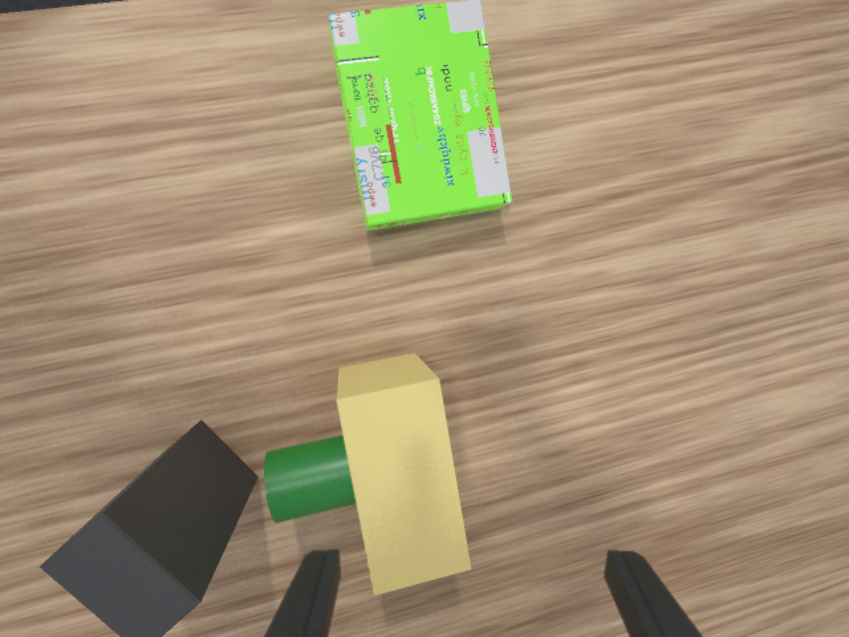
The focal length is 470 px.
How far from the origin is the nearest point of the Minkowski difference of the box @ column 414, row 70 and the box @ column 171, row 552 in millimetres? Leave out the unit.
135
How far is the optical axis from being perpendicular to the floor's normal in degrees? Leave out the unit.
80
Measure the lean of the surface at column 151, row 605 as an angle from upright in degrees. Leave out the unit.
90
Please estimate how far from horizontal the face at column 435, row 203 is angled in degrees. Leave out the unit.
0
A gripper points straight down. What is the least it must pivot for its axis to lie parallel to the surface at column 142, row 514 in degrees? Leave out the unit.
0
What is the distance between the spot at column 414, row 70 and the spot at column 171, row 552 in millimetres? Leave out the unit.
230
